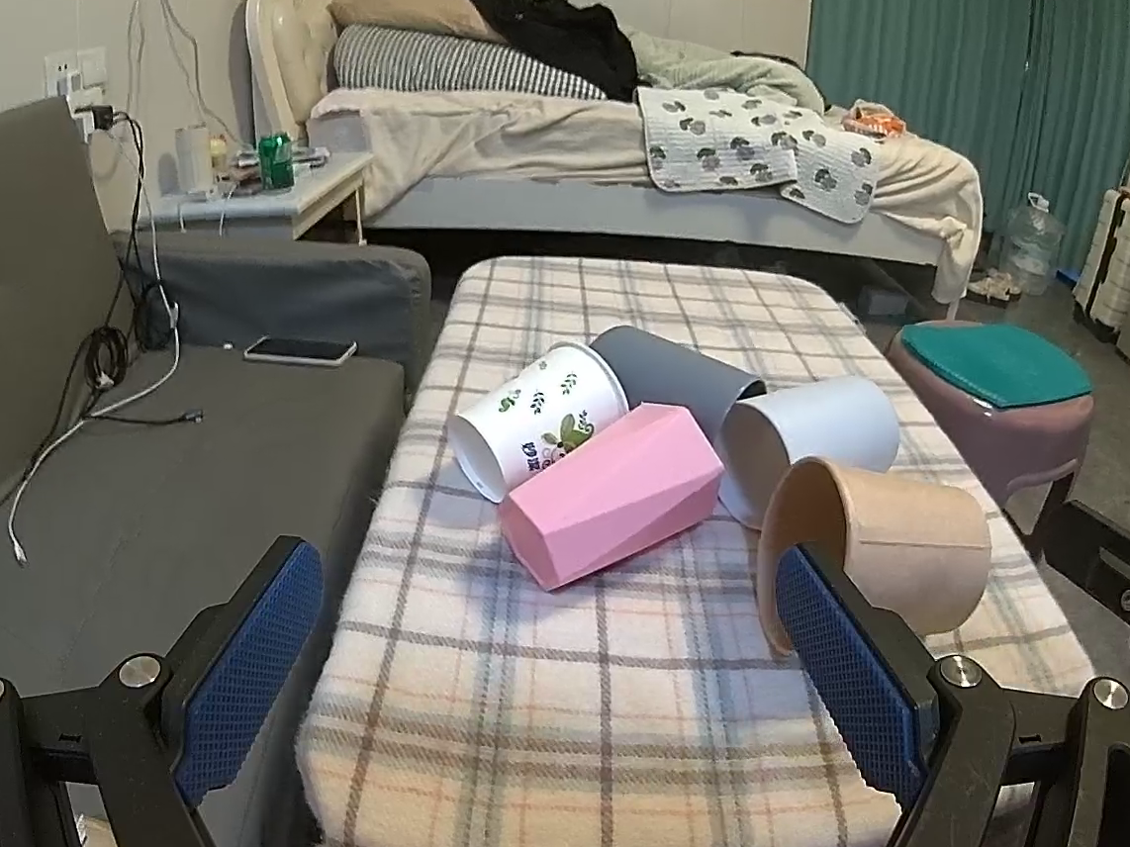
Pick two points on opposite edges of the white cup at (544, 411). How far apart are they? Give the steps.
Real span ≈ 9.8 cm
Edges: (462, 468), (609, 366)
Span in the image = √((609 - 462)² + (468 - 366)²) = 179 px
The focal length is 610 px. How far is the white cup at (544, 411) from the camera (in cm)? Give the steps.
Distance = focal length × real span / span in the image = 610 × 9.8 / 179 = 33.4 cm
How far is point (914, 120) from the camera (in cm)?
274.8
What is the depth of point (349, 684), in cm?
22.5
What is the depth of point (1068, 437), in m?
0.52
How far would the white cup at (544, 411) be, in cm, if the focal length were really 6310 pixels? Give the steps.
Distance = focal length × real span / span in the image = 6310 × 9.8 / 179 = 345.5 cm
